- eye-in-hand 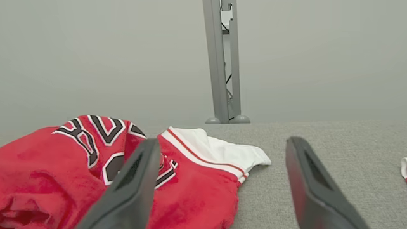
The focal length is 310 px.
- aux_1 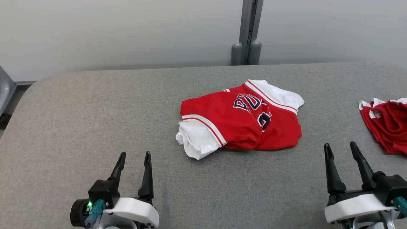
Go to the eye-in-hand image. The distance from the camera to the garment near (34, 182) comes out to 23 centimeters.
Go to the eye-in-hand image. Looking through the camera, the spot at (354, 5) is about 60 centimeters away.
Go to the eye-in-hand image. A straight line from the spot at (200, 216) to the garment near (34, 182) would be 12 centimeters long.
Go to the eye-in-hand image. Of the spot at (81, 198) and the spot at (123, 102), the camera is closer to the spot at (81, 198).
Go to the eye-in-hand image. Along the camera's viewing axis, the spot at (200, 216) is 25 centimeters out.
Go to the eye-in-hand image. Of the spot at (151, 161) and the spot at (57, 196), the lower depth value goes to the spot at (151, 161).
